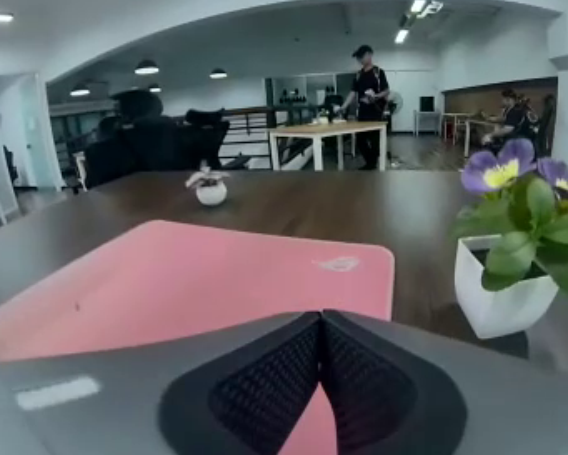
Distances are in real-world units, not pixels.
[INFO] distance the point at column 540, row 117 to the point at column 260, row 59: 478 centimeters.
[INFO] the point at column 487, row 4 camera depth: 140 centimeters.
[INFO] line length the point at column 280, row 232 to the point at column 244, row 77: 510 centimeters.
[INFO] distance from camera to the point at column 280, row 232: 39 centimeters.
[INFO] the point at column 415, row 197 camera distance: 45 centimeters.
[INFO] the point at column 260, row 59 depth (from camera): 426 centimeters.
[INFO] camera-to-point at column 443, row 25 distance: 336 centimeters.
